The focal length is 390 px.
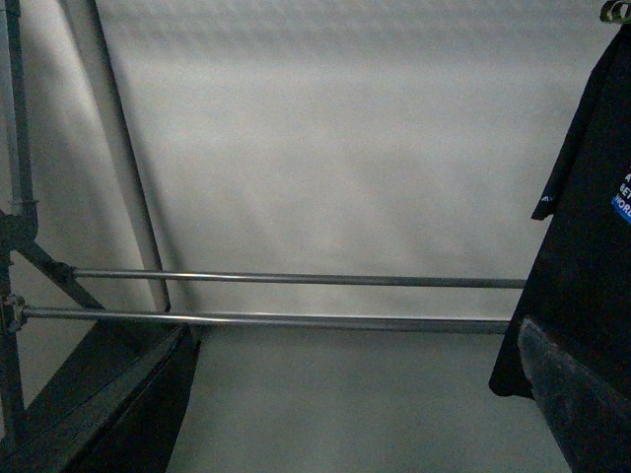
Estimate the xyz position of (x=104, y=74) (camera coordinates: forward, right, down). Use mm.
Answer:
(1174, -639, -504)

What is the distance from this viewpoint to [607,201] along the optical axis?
1.932ft

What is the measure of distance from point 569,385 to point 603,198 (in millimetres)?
653

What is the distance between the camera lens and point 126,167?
1315 millimetres

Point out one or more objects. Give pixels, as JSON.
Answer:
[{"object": "T-shirt", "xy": [592, 247]}]

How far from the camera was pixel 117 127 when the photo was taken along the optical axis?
1254 mm

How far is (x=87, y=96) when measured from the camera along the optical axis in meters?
1.134

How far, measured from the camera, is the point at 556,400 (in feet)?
0.279

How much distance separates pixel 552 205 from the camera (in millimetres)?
683

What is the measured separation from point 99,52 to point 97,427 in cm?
136.8

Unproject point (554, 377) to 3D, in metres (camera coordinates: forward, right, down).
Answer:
(0.085, 0.052, 0.030)

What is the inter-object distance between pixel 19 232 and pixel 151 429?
1106 millimetres

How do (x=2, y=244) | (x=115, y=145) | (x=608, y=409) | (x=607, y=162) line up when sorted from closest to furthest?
(x=608, y=409), (x=607, y=162), (x=2, y=244), (x=115, y=145)

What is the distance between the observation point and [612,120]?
566mm

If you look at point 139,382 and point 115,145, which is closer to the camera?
point 139,382

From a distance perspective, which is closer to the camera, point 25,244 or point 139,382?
point 139,382

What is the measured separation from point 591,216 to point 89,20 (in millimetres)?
1316

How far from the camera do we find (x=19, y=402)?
3.268ft
